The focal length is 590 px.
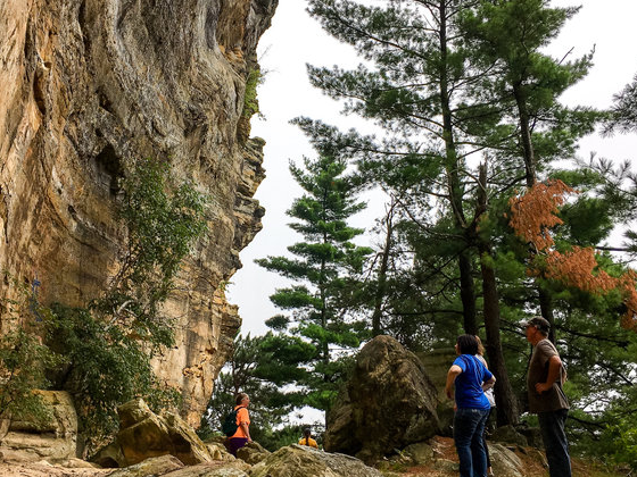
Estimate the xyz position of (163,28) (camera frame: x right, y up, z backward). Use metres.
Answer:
(-3.47, 4.68, -13.02)

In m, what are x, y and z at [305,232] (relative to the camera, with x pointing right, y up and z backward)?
(-0.69, 0.33, -30.27)

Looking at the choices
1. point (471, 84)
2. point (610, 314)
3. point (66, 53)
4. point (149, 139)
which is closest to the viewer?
point (66, 53)

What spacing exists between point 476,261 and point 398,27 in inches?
260

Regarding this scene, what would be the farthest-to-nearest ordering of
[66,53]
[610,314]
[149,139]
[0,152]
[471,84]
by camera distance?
[471,84], [149,139], [610,314], [66,53], [0,152]

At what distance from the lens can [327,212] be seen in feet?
100

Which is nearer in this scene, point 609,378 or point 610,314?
point 610,314

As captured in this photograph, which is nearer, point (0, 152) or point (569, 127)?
point (0, 152)

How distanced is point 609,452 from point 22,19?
1143cm

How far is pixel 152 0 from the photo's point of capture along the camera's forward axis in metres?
12.1

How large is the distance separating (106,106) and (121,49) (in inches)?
45.1

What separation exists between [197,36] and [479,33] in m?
7.12

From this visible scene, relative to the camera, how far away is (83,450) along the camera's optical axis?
29.8ft

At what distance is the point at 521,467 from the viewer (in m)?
9.44

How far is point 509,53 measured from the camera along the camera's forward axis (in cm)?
1224

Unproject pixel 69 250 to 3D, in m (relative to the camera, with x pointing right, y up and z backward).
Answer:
(-4.29, -0.21, -10.05)

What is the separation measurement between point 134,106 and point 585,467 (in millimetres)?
10404

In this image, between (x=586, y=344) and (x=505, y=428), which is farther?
(x=586, y=344)

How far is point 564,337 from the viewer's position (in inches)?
570

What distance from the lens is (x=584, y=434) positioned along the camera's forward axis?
13.2 metres

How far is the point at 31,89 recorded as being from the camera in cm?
756

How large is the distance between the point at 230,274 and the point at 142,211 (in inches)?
288

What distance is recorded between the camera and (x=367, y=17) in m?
16.0
